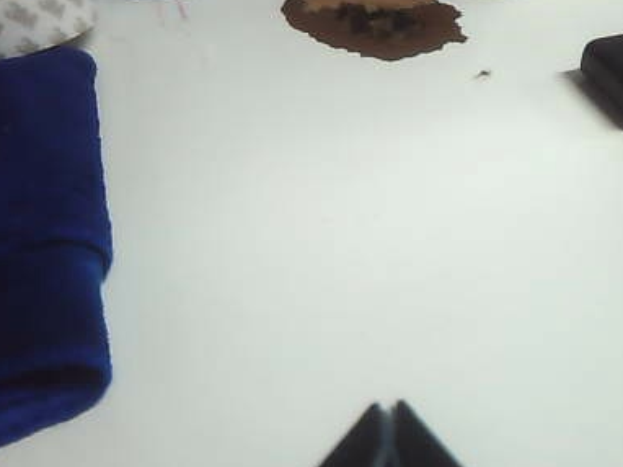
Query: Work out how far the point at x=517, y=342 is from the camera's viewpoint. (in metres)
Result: around 0.237 meters
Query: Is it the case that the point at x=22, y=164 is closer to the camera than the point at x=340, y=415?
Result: no
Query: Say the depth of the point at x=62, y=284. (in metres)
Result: around 0.244 meters
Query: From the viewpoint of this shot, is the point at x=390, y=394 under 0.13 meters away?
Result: no
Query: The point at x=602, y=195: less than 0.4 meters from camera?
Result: yes
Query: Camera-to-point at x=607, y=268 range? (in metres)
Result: around 0.258 meters
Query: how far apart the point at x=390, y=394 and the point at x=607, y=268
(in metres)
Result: around 0.095 meters
